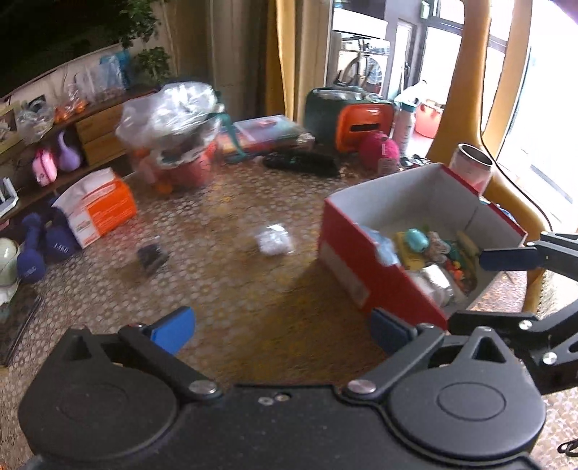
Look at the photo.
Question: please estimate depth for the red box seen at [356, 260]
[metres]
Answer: 0.309 metres.

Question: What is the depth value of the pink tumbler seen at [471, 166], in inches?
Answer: 15.9 inches.

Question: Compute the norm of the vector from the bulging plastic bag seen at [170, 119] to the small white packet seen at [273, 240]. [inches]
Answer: 10.0 inches.

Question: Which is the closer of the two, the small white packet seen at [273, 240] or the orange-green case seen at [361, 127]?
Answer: The small white packet.

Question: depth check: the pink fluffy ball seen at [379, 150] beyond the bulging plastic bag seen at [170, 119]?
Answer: Yes.

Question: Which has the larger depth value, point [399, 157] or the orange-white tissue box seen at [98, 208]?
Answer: Point [399, 157].

